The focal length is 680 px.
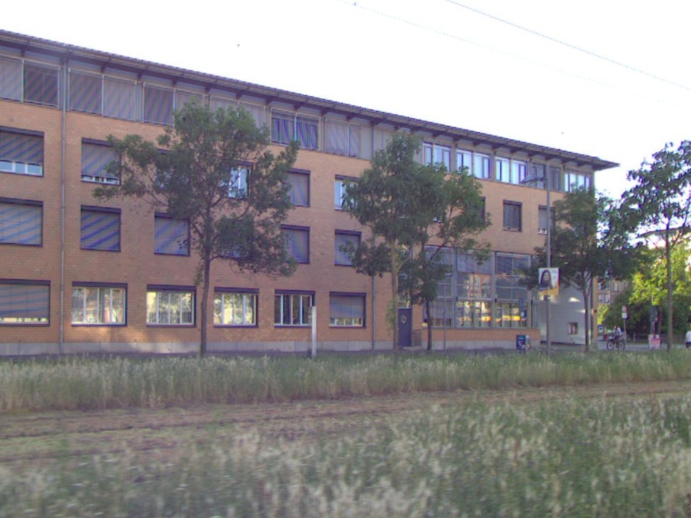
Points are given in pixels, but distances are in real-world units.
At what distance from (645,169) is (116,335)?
23.4 meters

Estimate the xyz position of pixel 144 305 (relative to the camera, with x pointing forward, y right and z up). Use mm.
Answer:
(33134, -10153, -2222)

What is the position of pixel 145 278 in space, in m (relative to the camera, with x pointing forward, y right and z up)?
(32.98, -10.05, -0.94)

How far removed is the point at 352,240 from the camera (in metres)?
41.5

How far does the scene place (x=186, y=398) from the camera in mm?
11733

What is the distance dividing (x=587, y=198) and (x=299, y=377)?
109 feet

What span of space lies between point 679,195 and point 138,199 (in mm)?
23095

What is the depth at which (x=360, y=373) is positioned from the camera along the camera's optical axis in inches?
576

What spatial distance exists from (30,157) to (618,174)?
24.6 m

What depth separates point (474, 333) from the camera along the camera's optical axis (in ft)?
155

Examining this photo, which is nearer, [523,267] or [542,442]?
[542,442]

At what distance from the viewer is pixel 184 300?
3483cm

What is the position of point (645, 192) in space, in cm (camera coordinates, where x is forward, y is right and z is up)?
(2528, 1024, 215)

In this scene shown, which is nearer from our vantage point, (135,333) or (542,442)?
(542,442)

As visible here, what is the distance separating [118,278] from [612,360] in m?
22.3

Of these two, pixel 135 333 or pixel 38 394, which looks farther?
pixel 135 333

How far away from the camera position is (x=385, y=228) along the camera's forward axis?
17791mm

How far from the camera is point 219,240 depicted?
24.6 m

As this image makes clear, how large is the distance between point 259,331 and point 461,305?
1626 cm

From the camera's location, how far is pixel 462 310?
47.1 m

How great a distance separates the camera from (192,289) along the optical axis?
113 ft

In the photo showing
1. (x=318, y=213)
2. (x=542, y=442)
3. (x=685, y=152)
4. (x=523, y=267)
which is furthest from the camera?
(x=523, y=267)

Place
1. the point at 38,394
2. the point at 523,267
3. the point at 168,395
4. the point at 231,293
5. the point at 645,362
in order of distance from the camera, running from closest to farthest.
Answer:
the point at 38,394 → the point at 168,395 → the point at 645,362 → the point at 231,293 → the point at 523,267
